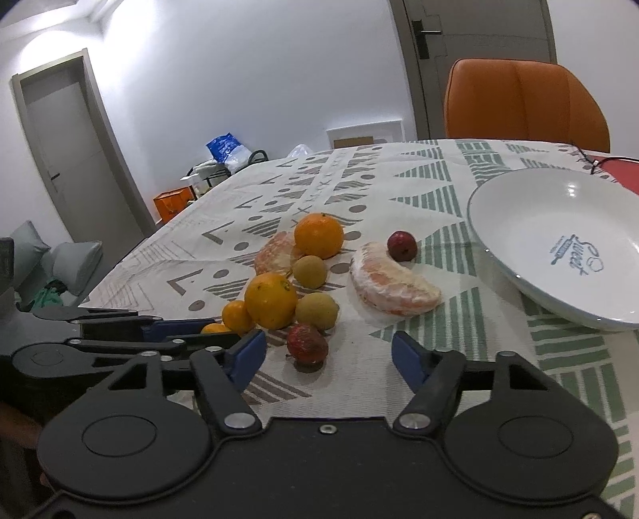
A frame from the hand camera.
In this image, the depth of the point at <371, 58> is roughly 1.33 m.
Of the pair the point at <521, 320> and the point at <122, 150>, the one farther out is the point at <122, 150>.
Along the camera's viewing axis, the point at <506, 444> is 0.04 m out.
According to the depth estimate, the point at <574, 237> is 0.19 m from the camera.
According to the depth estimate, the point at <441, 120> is 1.43 m from the camera.
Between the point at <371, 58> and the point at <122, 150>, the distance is 2.21 m.
